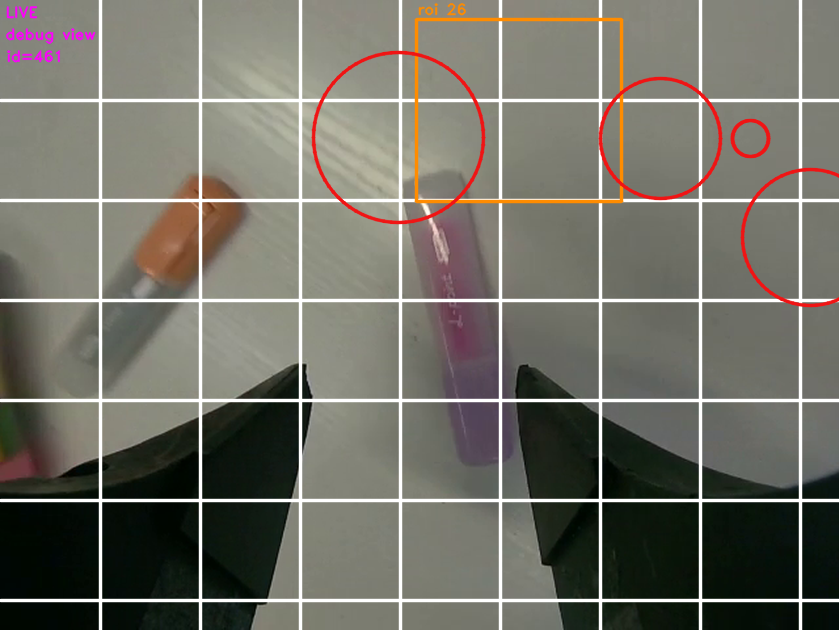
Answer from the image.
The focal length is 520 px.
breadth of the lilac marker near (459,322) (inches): 1.1
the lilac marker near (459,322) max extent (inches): 4.8
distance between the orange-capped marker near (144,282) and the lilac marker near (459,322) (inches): 5.5
